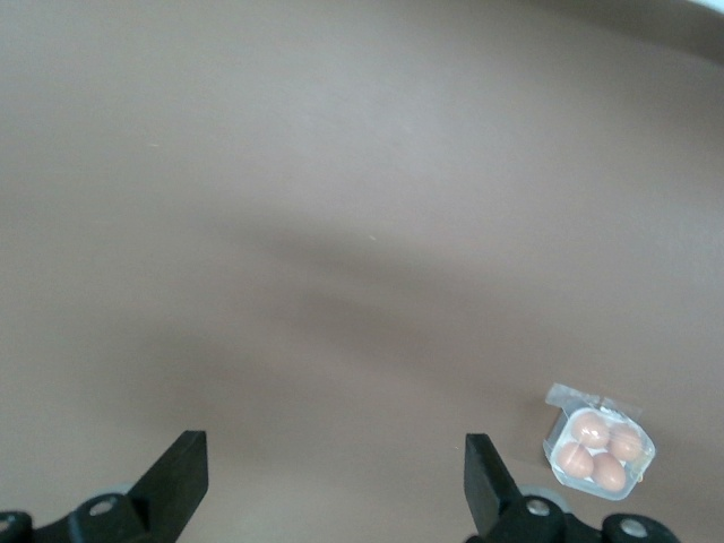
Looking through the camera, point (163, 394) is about 57.2 cm away.
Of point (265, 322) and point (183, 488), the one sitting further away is point (265, 322).
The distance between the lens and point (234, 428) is 58.3 cm.
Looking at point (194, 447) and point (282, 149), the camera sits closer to point (194, 447).
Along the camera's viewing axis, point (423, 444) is 58.8 cm out.
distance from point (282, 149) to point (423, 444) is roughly 41.8 cm
